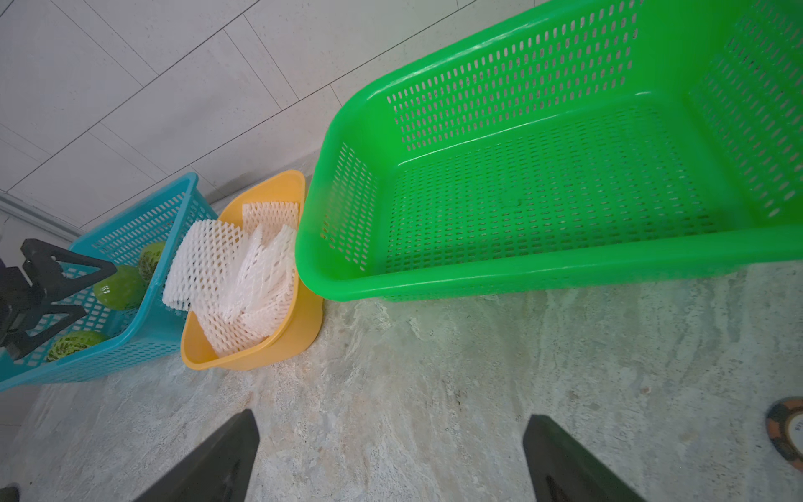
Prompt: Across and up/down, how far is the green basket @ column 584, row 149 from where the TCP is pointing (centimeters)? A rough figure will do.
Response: right by 20 cm and up by 6 cm

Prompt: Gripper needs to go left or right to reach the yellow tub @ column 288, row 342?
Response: left

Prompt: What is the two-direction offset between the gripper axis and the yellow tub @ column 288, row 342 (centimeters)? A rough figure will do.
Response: left by 11 cm and down by 11 cm

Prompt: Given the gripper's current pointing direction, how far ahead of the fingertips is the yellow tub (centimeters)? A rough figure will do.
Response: approximately 17 cm

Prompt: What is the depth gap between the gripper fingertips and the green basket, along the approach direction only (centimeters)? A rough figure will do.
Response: approximately 25 cm

